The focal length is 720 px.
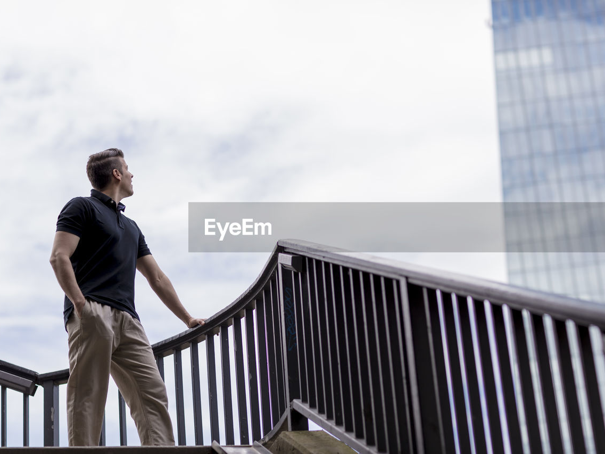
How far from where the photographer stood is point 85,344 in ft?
11.4

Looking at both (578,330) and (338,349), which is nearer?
(578,330)

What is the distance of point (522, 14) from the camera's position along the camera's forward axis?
61.7 metres

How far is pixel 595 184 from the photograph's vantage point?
55.0 m

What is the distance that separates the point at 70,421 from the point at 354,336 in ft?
5.12

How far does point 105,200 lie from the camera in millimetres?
3944

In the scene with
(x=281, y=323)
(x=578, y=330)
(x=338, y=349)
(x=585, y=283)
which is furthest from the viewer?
(x=585, y=283)

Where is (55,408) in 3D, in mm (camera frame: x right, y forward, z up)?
(-1544, 4495, -1132)

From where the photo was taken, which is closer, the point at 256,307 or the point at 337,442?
the point at 337,442

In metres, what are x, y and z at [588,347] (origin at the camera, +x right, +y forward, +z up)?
(0.65, 1.67, -0.28)

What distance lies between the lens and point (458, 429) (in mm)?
2096

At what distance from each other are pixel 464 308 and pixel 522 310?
26 centimetres

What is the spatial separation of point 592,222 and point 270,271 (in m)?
54.7

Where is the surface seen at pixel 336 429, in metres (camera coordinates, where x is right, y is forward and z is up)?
(0.13, 2.75, -0.77)

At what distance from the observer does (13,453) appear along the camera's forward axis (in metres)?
2.57

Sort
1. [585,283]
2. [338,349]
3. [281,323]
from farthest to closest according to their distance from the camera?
1. [585,283]
2. [281,323]
3. [338,349]

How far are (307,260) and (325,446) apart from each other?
30.9 inches

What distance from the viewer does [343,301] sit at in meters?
2.77

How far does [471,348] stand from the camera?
6.90 ft

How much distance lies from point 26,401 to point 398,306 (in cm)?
303

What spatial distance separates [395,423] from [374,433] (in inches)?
5.5

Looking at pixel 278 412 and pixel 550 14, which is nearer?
pixel 278 412

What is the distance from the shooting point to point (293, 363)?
3.32 m
